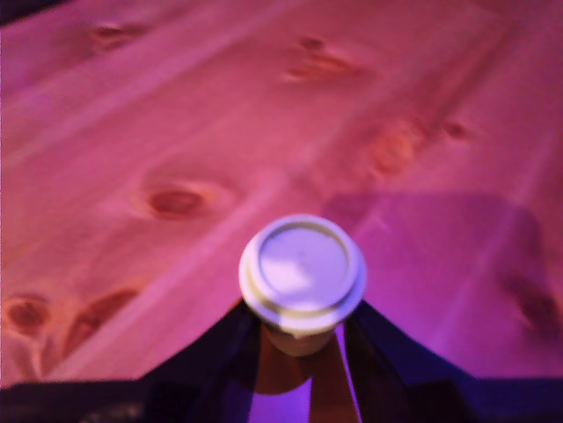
Question: Which is closest to the camera between the coffee capsule at (302,269) and the tabletop at (176,133)?
Answer: the coffee capsule

Question: From this photo, how wide is the coffee capsule at (302,269), in centimetres?
Answer: approx. 3.3 cm

Question: Q: distance between the tabletop at (176,133) and the coffee capsule at (302,269), in centimetres?
Answer: approx. 11.9 cm

